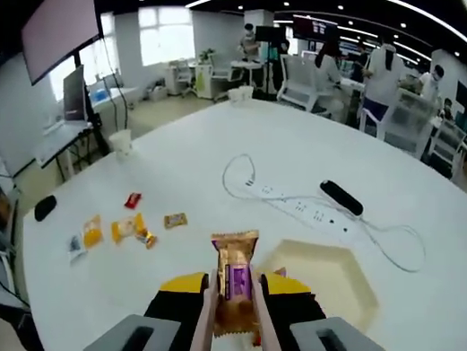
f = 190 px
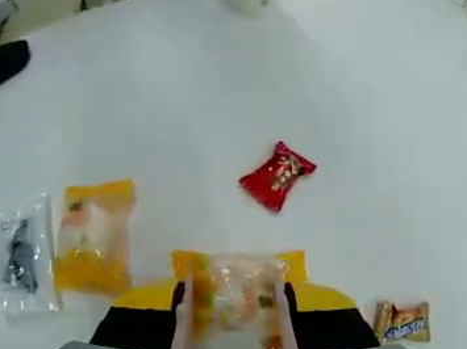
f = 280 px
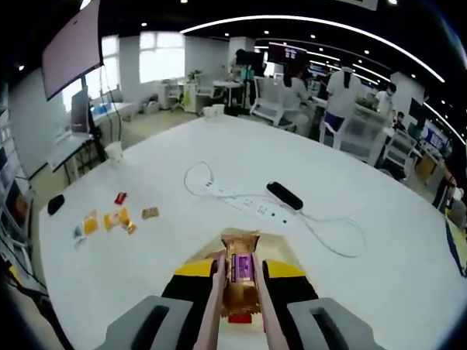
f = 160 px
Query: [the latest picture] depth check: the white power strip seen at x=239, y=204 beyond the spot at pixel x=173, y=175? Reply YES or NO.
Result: NO.
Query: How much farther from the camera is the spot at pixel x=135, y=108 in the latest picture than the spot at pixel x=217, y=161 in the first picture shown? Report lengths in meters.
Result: 3.448
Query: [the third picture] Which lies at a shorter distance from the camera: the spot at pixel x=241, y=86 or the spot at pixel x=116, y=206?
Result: spot at pixel x=116, y=206
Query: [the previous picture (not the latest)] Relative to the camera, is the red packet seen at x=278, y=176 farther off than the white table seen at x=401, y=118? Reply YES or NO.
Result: NO.
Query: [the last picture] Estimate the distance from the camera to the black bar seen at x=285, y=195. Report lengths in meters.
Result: 0.424
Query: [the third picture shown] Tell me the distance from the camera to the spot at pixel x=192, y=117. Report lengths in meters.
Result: 3.548
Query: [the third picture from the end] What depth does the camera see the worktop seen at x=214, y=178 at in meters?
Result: 0.449
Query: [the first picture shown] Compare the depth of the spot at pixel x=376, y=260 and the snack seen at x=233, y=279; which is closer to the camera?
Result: snack seen at x=233, y=279
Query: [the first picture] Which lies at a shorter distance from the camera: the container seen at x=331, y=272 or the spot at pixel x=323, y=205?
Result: container seen at x=331, y=272
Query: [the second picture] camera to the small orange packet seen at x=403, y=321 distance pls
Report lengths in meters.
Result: 0.126
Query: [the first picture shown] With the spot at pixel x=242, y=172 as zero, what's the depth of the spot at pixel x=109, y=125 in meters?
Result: 1.375
